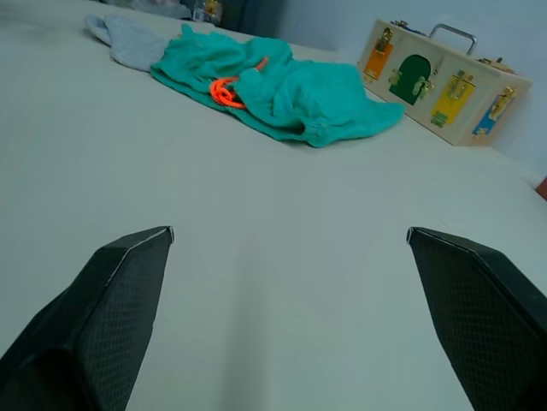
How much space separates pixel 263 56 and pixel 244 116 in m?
0.21

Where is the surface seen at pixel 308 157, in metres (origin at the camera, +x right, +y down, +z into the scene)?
(0.039, -0.050, 0.370)

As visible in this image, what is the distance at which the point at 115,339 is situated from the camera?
6.5cm

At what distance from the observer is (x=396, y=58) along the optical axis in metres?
0.66

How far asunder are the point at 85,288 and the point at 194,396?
107 millimetres

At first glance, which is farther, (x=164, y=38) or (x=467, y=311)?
(x=164, y=38)

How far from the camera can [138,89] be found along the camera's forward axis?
0.39 m

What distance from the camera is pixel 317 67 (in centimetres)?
58.0

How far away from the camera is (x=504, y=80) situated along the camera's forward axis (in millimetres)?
526

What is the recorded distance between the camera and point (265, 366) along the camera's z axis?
16.6cm

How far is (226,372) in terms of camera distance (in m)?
0.16

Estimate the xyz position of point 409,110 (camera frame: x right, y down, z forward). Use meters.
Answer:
(0.263, -0.176, 0.645)

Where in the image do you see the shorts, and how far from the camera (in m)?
(283, 90), 0.450 m

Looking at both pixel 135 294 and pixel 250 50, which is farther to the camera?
pixel 250 50

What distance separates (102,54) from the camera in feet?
1.43

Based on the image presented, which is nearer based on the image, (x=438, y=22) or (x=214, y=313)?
(x=214, y=313)

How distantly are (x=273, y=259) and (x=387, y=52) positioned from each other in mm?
614

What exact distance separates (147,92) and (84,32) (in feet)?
0.65
